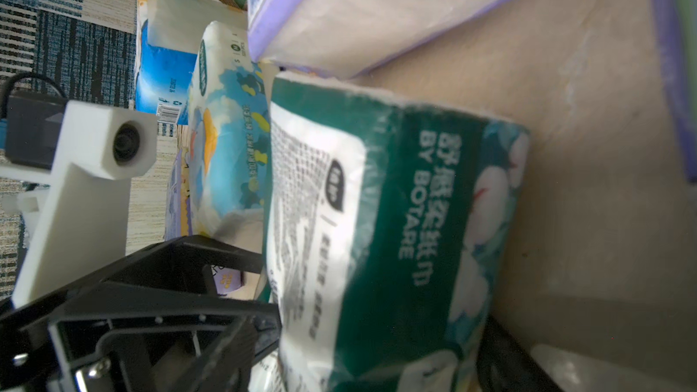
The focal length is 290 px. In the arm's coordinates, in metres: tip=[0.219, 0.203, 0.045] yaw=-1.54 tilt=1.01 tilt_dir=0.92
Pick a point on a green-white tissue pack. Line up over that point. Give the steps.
Green-white tissue pack: pixel (380, 225)
Where the gripper would land: (366, 334)
Error right in the image ≈ 0.035 m
Error up in the image ≈ 0.036 m
Image right, in the arm's axes = (cos(yaw), sin(yaw)) = (cos(-1.54), sin(-1.54)) = (0.031, -1.000)
Image up, in the arm's axes = (-sin(yaw), cos(yaw)) = (1.000, 0.031)
Move = error right × image right + error up × image up = 0.035 × (0.031, -1.000) + 0.036 × (1.000, 0.031) = (0.037, -0.034) m
Goal = tip + move = (0.219, 0.203) + (0.037, -0.034) = (0.256, 0.169) m
Distance to move = √(0.037² + (-0.034)²) = 0.050 m
Lined up to begin with (within 0.02 m)? 0.050 ≥ 0.02, so no
